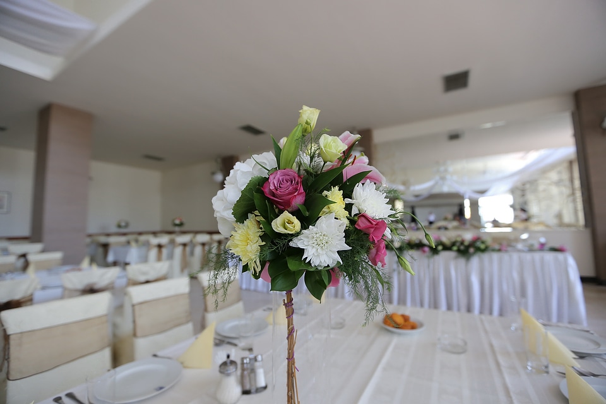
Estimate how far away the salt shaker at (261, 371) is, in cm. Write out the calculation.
Endpoints: (258, 354), (261, 391)
Real size ≈ 11.6 cm
Size in pixels = √((261 − 258)² + (391 − 354)²) = 37 px
Focal length ≈ 260 px
Depth = focal length × real size ÷ size in pixels = 260 × 11.6 ÷ 37 = 81.5 cm
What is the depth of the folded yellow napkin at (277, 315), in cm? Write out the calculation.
Endpoints: (265, 319), (286, 319)
Real size ≈ 8.3 cm
Size in pixels = 286 − 265 = 21 px
Depth = focal length × real size ÷ size in pixels = 260 × 8.3 ÷ 21 = 102.8 cm
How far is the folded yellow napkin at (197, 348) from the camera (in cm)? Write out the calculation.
Endpoints: (215, 322), (180, 362)
Real size ≈ 19.3 cm
Size in pixels = √((215 − 180)² + (362 − 322)²) = 53 px
Depth = focal length × real size ÷ size in pixels = 260 × 19.3 ÷ 53 = 94.7 cm
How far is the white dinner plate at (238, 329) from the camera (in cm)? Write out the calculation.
Endpoints: (215, 329), (268, 326)
Real size ≈ 25.7 cm
Size in pixels = √((268 − 215)² + (329 − 326)²) = 53 px
Depth = focal length × real size ÷ size in pixels = 260 × 25.7 ÷ 53 = 126.1 cm
